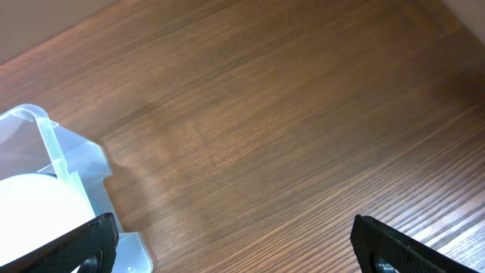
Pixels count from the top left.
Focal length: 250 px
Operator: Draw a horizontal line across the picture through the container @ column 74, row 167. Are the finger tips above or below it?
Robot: below
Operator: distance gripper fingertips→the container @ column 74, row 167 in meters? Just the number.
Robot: 0.293
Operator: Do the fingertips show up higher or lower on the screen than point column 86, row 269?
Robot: higher
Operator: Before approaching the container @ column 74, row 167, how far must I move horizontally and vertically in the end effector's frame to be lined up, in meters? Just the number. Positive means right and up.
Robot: (-0.207, -0.091)
